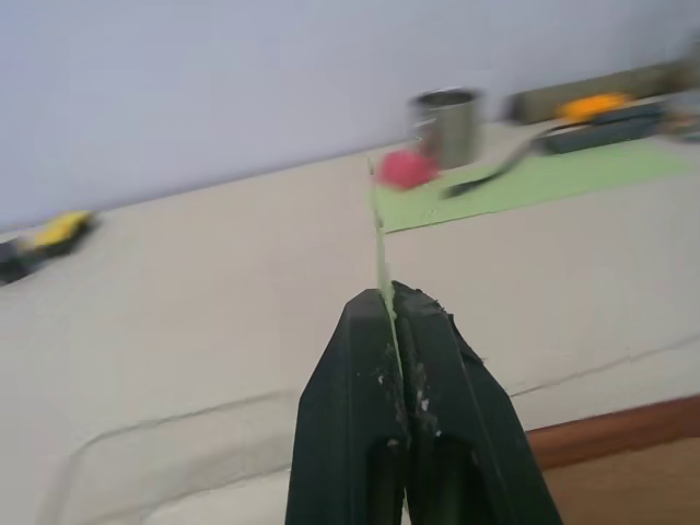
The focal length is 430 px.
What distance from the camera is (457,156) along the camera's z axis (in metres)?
0.482

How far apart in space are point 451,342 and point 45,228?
0.610m

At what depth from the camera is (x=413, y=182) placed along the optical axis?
1.519ft

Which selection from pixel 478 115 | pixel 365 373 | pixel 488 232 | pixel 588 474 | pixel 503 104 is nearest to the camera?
pixel 365 373

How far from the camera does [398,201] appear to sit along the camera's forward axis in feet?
1.462

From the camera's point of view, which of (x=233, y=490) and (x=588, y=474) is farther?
(x=233, y=490)

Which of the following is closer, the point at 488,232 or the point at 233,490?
the point at 233,490

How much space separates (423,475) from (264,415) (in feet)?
0.668

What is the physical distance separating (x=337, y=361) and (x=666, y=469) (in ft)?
0.615

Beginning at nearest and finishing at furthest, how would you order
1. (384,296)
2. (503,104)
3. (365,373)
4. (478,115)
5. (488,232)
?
(365,373), (384,296), (488,232), (478,115), (503,104)

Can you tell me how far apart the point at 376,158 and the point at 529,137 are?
195 mm

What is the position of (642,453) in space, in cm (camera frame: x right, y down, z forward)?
(12.8, 8.2, 18.5)

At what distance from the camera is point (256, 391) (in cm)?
26.4

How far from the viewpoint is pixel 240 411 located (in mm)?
252

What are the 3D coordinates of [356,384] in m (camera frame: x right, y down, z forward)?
(0.001, 0.018, 0.064)

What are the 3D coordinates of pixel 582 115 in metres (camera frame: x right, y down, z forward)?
(0.295, -0.193, 0.538)

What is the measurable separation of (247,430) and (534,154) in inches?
16.95

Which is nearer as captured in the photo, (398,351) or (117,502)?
(398,351)

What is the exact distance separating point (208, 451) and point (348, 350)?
0.199 m

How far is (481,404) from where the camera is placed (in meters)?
0.064

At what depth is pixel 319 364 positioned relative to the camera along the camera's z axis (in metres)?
0.074

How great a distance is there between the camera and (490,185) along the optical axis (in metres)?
0.444

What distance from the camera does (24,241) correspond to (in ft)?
1.566
